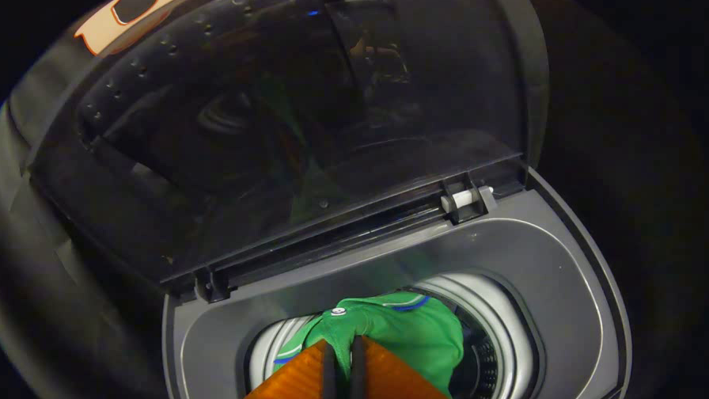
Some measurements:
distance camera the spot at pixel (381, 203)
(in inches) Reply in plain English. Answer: The estimated depth of the spot at pixel (381, 203) from the camera is 7.0 inches.
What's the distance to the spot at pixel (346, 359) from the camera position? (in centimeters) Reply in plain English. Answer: Seen from the camera, the spot at pixel (346, 359) lies at a depth of 10.0 centimeters.
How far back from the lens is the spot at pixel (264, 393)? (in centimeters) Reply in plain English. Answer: In this image, the depth of the spot at pixel (264, 393) is roughly 6.4 centimeters.
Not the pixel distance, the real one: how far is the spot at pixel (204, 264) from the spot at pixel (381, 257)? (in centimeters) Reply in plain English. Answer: The spot at pixel (204, 264) and the spot at pixel (381, 257) sit about 15.7 centimeters from each other.
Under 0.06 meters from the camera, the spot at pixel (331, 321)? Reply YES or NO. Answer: NO.
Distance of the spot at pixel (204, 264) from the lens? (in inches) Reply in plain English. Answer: In camera coordinates, the spot at pixel (204, 264) has a depth of 7.7 inches.
